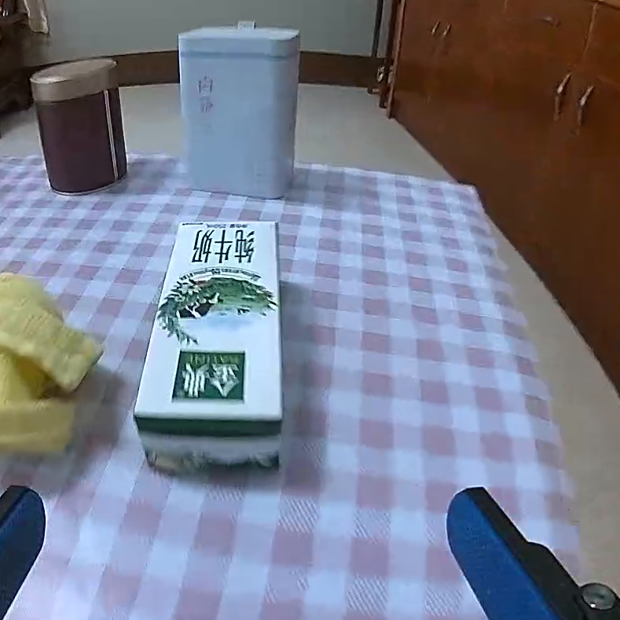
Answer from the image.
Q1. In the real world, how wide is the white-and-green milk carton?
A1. 5.1 centimetres

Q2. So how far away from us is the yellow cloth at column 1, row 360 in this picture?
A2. 17.0 centimetres

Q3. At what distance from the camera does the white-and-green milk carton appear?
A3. 17.3 centimetres

